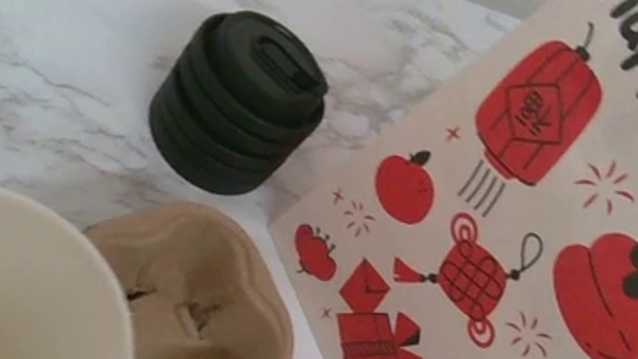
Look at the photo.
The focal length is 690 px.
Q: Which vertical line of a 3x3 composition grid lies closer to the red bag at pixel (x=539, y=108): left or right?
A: Right.
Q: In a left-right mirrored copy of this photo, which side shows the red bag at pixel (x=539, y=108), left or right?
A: Left.
